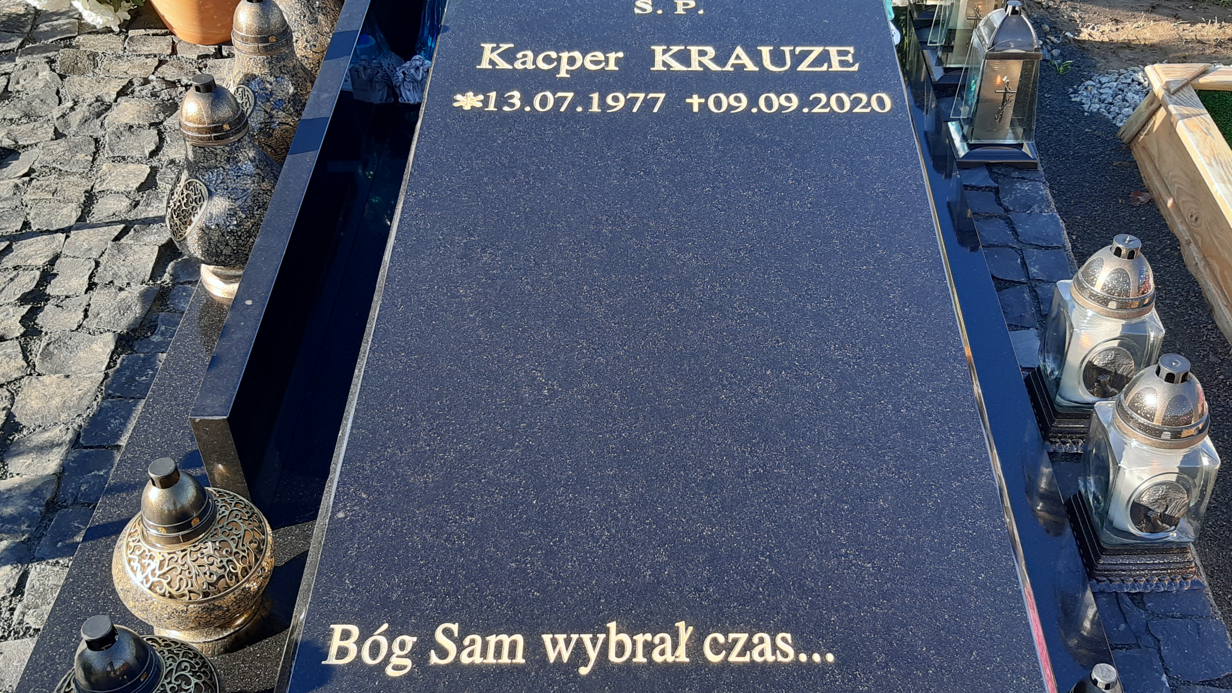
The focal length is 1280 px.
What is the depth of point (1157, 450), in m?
1.56
